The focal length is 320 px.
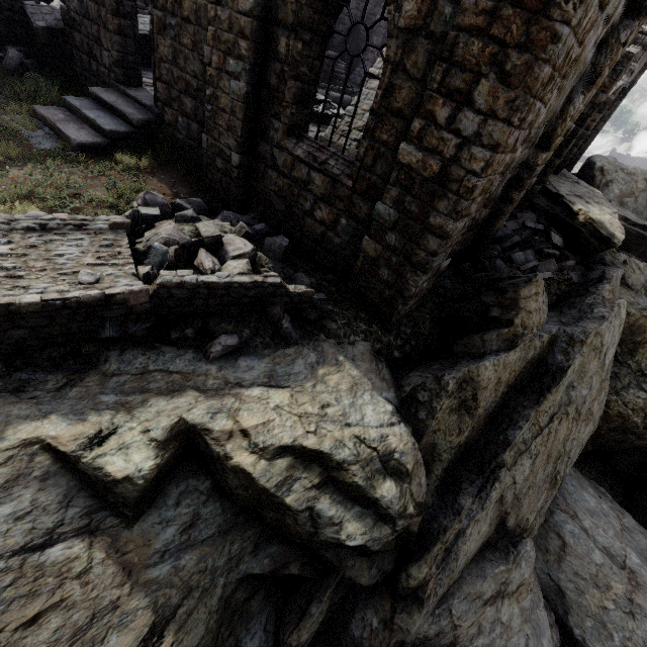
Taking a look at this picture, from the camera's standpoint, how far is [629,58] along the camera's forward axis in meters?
9.68

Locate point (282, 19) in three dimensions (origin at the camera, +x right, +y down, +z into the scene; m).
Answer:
(-0.74, -5.47, 5.83)

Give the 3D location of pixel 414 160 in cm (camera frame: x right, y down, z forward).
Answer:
(141, -251, 497)

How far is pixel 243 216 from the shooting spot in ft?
24.0

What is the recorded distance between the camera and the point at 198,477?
174 inches

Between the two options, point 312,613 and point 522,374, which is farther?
point 522,374

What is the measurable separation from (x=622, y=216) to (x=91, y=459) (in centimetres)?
2537

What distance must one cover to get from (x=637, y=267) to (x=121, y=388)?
19.6m

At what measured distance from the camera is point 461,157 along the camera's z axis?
4.60 m

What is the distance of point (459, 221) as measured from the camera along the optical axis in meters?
5.18

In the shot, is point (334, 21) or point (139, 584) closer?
point (139, 584)

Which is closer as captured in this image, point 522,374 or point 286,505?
point 286,505

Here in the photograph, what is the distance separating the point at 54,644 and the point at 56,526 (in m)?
1.00

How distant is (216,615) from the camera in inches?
157

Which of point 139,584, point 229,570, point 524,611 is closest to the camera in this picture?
point 139,584

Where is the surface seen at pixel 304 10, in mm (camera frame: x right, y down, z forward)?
(-318, -5312, 5492)

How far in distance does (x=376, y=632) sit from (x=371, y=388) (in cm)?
366

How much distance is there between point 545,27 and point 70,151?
9920mm

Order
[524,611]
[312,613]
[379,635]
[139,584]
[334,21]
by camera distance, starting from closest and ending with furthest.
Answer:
[139,584], [312,613], [379,635], [334,21], [524,611]

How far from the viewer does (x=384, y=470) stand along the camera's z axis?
15.7 ft

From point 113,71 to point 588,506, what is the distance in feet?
68.4

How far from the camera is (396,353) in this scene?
21.3 ft

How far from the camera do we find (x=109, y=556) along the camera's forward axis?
11.7 feet
